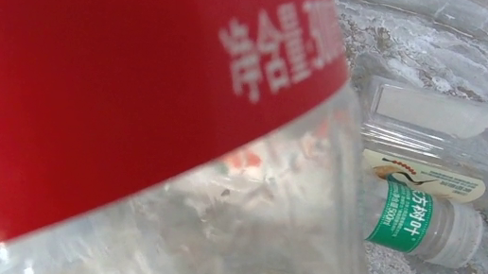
How wide must the gripper open to fit around the green label?

About 27 millimetres

